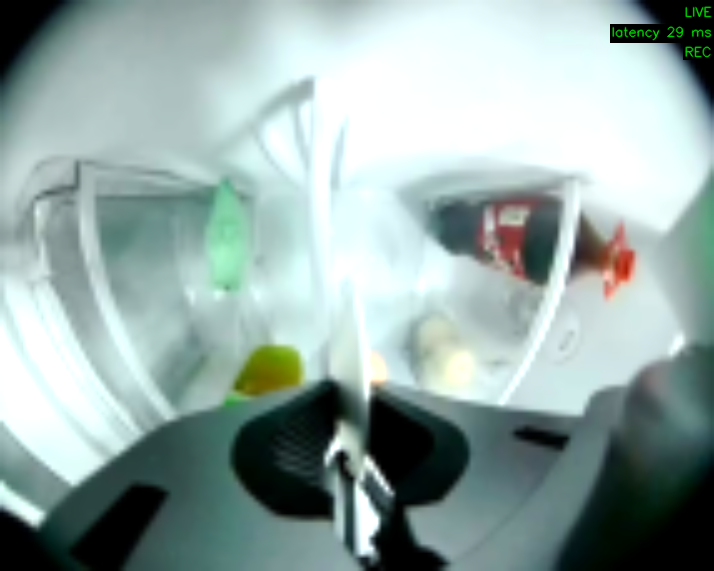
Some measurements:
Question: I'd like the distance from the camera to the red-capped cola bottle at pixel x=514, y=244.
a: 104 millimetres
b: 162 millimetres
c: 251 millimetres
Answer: b

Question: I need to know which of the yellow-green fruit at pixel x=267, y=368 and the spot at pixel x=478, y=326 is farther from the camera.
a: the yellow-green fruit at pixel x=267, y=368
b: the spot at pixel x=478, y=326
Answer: b

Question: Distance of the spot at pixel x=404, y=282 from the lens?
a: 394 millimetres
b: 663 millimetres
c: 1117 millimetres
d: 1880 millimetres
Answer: a

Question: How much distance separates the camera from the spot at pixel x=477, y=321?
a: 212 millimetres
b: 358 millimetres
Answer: b

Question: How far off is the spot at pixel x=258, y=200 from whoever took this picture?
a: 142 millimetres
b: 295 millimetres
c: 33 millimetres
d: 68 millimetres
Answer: b

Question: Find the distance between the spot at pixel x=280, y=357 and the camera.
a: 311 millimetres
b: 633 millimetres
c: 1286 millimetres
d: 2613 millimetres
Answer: a

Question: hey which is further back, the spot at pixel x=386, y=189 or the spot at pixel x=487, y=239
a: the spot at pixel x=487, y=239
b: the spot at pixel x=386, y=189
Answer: b

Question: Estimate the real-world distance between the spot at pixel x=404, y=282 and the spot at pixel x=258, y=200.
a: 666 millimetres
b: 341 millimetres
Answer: b

